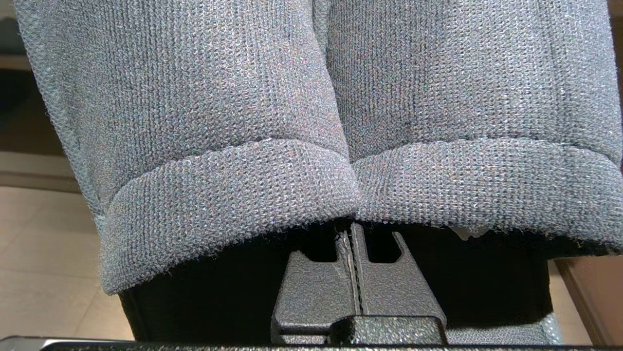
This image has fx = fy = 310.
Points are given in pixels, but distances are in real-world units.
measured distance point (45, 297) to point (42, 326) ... 7.0 centimetres
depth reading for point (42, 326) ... 69.7 centimetres
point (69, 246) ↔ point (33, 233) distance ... 12.0 centimetres
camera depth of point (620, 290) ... 69.5 centimetres
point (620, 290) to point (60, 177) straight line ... 146.7 centimetres
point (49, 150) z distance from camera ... 94.5 centimetres
